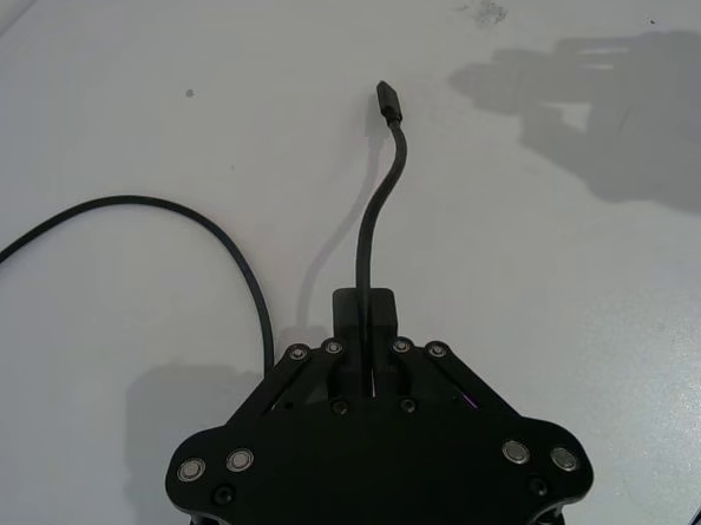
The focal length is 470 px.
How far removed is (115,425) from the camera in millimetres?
211

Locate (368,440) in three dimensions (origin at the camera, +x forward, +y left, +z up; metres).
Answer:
(0.103, -0.004, -0.039)

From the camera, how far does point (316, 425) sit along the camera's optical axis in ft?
0.351

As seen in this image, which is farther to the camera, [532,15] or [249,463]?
[532,15]

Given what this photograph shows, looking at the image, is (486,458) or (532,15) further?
(532,15)

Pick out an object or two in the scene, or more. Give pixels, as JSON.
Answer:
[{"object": "data cable", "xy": [362, 256]}]

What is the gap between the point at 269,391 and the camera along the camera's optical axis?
130mm

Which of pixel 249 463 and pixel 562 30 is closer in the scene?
pixel 249 463

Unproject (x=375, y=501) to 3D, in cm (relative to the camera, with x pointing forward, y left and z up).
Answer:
(9.0, -0.5, -4.6)

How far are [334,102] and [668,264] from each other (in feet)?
0.601

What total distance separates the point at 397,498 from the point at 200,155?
21.6 centimetres

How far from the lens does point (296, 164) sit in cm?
24.8

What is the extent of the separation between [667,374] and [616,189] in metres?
0.086

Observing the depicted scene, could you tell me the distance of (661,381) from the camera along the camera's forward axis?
0.199 m

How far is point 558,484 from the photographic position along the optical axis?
9.2cm

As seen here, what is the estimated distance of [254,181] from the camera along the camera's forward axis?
9.70 inches

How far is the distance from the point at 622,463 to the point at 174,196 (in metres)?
0.245

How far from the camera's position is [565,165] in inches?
8.81
